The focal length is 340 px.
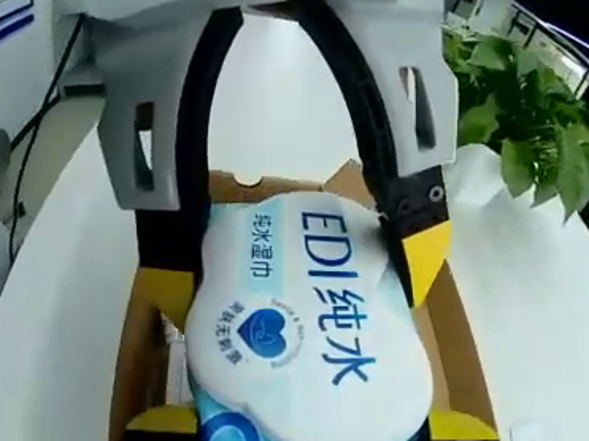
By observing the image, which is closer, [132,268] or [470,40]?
[132,268]

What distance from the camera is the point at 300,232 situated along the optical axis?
0.12 meters

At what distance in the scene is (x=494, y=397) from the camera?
29.5cm

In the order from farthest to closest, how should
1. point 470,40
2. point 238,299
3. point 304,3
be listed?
point 470,40 → point 238,299 → point 304,3

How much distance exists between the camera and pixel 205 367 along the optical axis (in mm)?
83

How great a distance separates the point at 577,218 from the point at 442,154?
977 millimetres

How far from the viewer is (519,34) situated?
13.998ft

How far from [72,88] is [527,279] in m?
2.71

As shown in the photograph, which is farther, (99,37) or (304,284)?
(304,284)

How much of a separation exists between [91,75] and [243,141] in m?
2.20

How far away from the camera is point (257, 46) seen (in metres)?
0.93

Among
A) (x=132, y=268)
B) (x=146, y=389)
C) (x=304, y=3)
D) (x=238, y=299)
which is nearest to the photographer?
(x=304, y=3)

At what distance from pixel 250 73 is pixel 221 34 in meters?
0.74

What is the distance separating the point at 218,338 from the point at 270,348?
0.01 metres

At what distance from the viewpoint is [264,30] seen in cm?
110.2

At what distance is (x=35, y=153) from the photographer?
1507mm

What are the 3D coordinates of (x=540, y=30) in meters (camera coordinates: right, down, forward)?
(4.192, -3.490, 3.982)

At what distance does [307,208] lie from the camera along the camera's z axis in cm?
12.7

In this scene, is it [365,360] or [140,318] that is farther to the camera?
[140,318]

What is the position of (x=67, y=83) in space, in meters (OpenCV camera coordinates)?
(-1.608, -1.007, 1.828)

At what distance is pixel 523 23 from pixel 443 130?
21.789 ft

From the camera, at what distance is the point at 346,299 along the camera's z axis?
10.1cm

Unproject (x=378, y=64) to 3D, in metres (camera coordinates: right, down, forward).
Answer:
(0.022, -0.042, 0.081)
